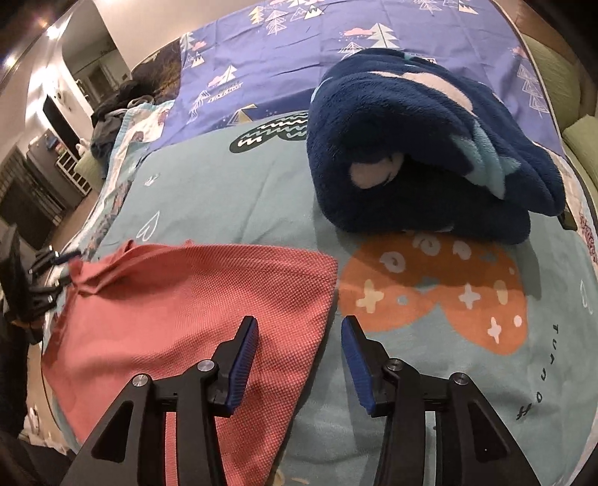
Out of pixel (313, 171) and pixel (198, 79), which is closer in?
pixel (313, 171)
For this photo, is pixel (304, 102) or pixel (288, 191) closer to the camera?
pixel (288, 191)
Tell me the distance between pixel (234, 272) and pixel (304, 102). Give it in mm. Leave out the unit.
488
